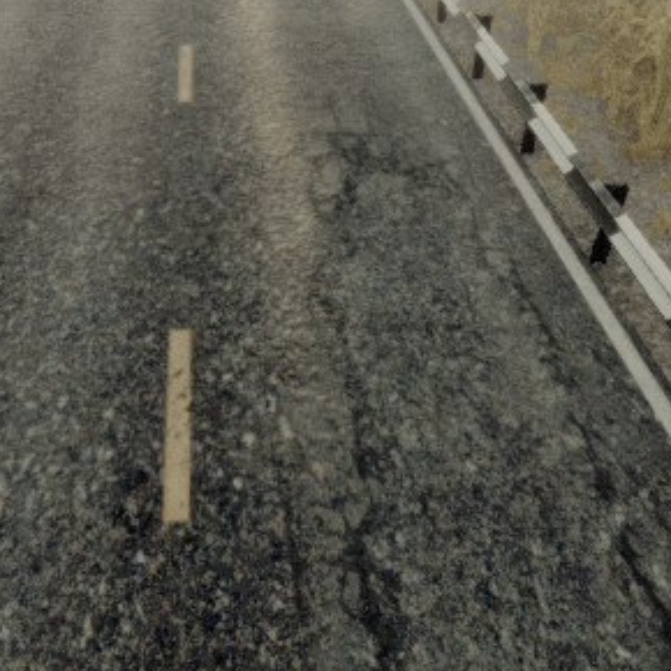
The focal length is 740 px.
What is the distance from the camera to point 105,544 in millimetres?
4815

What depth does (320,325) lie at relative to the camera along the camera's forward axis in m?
6.27

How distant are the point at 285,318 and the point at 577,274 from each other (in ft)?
9.05

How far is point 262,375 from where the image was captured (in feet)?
19.2

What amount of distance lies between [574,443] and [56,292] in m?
4.43

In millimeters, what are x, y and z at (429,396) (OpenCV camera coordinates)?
(688, 429, 5806)

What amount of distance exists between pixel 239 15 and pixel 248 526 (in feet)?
28.8

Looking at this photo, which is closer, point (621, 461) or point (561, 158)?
point (621, 461)

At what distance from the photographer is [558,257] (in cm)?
716

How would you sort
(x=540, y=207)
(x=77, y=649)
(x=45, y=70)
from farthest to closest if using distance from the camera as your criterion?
(x=45, y=70), (x=540, y=207), (x=77, y=649)

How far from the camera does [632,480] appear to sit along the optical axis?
544 centimetres

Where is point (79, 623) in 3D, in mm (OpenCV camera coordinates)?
(-1517, 1663, 4470)

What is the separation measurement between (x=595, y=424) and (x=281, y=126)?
4946 millimetres

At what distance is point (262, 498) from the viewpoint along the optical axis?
5098mm

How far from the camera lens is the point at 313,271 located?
6.75 m

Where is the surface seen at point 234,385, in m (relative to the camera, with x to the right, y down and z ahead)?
(-0.80, 0.36, 5.77)

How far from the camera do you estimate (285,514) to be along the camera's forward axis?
5.03 meters

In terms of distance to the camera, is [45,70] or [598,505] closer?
[598,505]

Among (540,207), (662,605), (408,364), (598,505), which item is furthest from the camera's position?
(540,207)

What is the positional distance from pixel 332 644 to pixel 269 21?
9200 millimetres

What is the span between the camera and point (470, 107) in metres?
9.22

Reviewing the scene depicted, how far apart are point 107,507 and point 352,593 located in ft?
5.54

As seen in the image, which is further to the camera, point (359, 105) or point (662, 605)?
point (359, 105)
